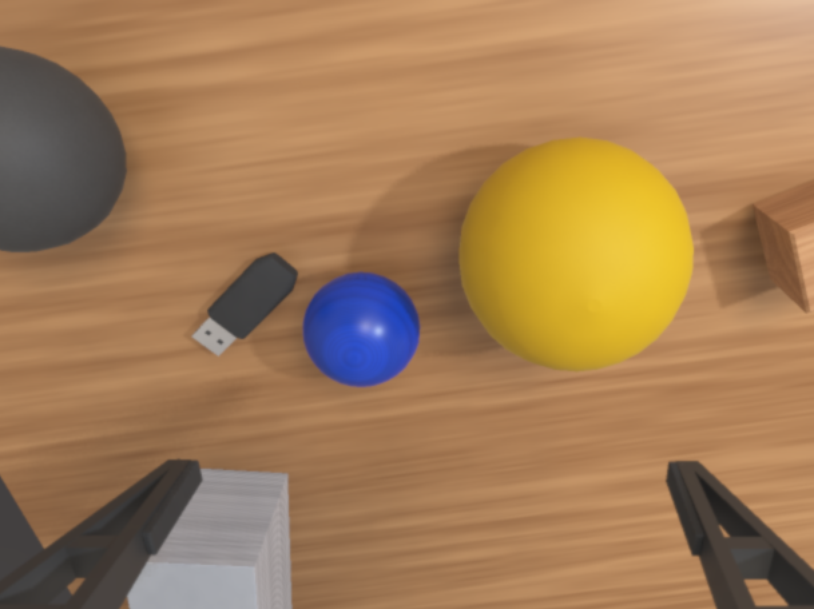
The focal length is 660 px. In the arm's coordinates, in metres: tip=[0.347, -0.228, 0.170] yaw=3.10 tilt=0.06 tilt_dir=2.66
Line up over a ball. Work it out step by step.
Ball: at (361, 329)
Where the gripper would land: (447, 230)
Error right in the image ≈ -0.027 m
Error up in the image ≈ -0.020 m
Image right, in the arm's axes = (cos(yaw), sin(yaw)) = (cos(3.10), sin(3.10)) = (-0.999, 0.042)
Image up, in the arm's axes = (-sin(yaw), cos(yaw)) = (-0.042, -0.999)
Move = error right × image right + error up × image up = -0.027 × (-0.999, 0.042) + (-0.020) × (-0.042, -0.999) = (0.028, 0.019) m
Target = tip + move = (0.347, -0.228) + (0.028, 0.019) = (0.375, -0.209) m
Distance to move = √(0.028² + 0.019²) = 0.034 m
Lined up already (within 0.02 m)? 0.034 ≥ 0.02, so no
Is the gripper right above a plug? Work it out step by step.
Plug: at (246, 302)
Where the gripper would land: (447, 230)
Error right in the image ≈ -0.072 m
Error up in the image ≈ -0.024 m
Image right, in the arm's axes = (cos(yaw), sin(yaw)) = (cos(3.10), sin(3.10)) = (-0.999, 0.042)
Image up, in the arm's axes = (-sin(yaw), cos(yaw)) = (-0.042, -0.999)
Move = error right × image right + error up × image up = -0.072 × (-0.999, 0.042) + (-0.024) × (-0.042, -0.999) = (0.073, 0.021) m
Target = tip + move = (0.347, -0.228) + (0.073, 0.021) = (0.420, -0.207) m
Distance to move = √(0.073² + 0.021²) = 0.076 m
Lined up (within 0.02 m)? 0.076 ≥ 0.02, so no
